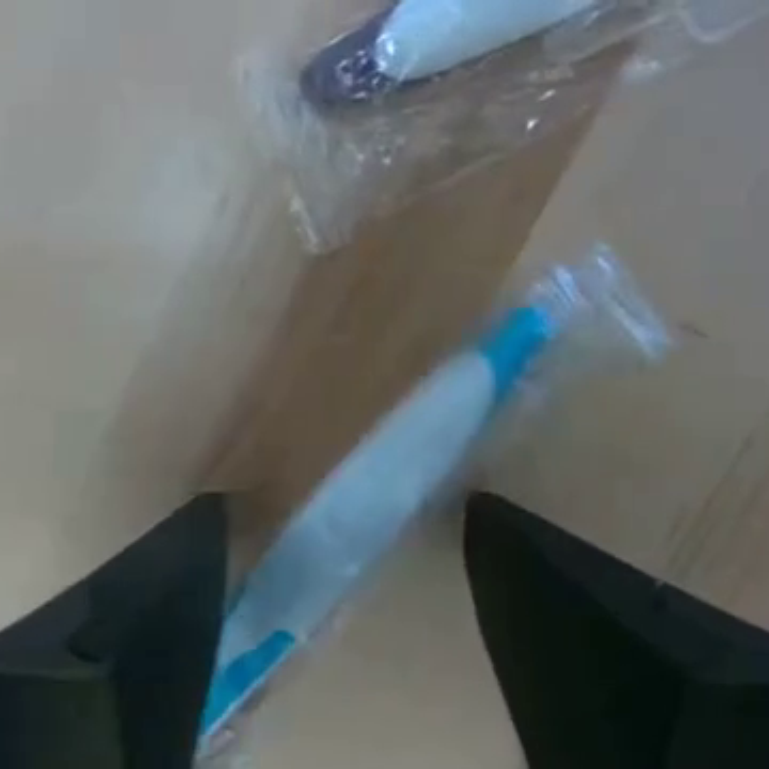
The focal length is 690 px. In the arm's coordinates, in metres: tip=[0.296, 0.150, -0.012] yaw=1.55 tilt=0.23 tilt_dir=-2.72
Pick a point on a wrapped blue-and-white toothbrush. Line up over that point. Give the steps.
Wrapped blue-and-white toothbrush: pixel (387, 481)
Spot straight below the gripper: (358, 511)
Error right in the image ≈ 0.004 m
Error up in the image ≈ 0.006 m
Image right, in the arm's axes = (cos(yaw), sin(yaw)) = (cos(1.55), sin(1.55)) = (0.021, 1.000)
Image up, in the arm's axes = (-sin(yaw), cos(yaw)) = (-1.000, 0.021)
Move = error right * image right + error up * image up = 0.004 * (0.021, 1.000) + 0.006 * (-1.000, 0.021) = (-0.006, 0.004) m
Target = tip + move = (0.296, 0.150) + (-0.006, 0.004) = (0.290, 0.154) m
Length of the move = sqrt((-0.006)^2 + 0.004^2) = 0.007 m
Lined up to begin with (within 0.02 m)? 0.007 < 0.02, so yes
